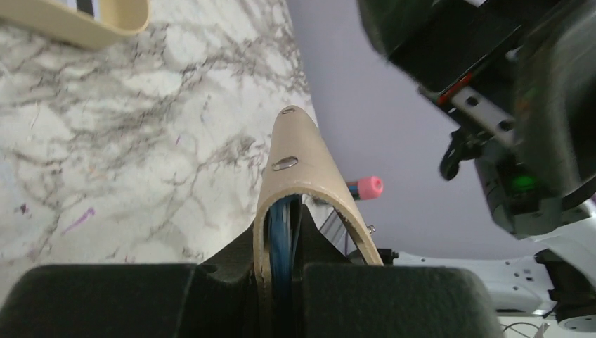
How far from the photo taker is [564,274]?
385 millimetres

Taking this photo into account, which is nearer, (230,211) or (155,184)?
(155,184)

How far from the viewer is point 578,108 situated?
9.1cm

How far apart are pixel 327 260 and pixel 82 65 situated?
26.0 cm

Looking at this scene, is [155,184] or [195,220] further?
[195,220]

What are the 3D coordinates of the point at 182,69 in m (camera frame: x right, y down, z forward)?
(-0.132, -0.115, 0.337)

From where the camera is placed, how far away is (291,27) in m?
0.671

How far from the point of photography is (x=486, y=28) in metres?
0.154

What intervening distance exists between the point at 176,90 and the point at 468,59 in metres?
0.278

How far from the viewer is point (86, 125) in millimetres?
230

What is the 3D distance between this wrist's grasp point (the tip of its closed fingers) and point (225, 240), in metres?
0.227

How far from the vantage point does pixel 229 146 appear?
0.392 meters

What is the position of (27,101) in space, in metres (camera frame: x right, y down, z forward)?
(-0.180, -0.047, 0.198)

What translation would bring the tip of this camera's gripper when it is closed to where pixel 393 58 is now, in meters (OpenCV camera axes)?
(0.060, -0.083, 0.023)

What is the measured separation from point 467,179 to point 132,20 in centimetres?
67.4

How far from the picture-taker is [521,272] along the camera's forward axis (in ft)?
1.327

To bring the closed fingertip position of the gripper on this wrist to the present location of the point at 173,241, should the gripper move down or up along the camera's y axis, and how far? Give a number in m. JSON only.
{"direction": "down", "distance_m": 0.046}

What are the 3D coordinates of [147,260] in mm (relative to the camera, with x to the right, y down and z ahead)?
(-131, 75, 258)

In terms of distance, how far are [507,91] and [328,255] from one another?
0.445 ft

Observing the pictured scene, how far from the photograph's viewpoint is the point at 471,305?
0.031m

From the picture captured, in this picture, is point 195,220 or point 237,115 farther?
point 237,115

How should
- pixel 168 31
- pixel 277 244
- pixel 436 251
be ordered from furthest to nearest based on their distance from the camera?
pixel 436 251
pixel 168 31
pixel 277 244

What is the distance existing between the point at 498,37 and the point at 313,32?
612 millimetres

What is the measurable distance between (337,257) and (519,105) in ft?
0.239

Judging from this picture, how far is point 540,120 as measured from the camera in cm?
9.0

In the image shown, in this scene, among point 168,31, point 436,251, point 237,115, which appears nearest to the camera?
point 168,31

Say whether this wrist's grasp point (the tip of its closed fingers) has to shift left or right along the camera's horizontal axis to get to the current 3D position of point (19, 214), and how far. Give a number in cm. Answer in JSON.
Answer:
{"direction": "left", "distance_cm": 16.5}
